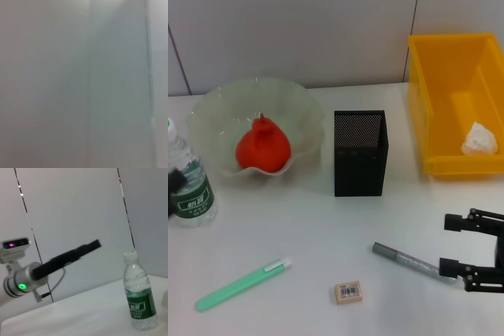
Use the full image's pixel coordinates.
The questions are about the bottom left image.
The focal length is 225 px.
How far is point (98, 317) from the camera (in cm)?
65.1
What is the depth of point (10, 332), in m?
0.697
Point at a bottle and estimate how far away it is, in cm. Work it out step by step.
Location: (139, 296)
Edge pixels: (129, 252), (146, 329)
Size in the image = √((146 − 129)² + (329 − 252)²) = 79 px
True size ≈ 18.0 cm
Distance from the camera = focal length × true size ÷ size in the image = 225 × 18.0 ÷ 79 = 51.3 cm
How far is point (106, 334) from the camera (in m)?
0.541
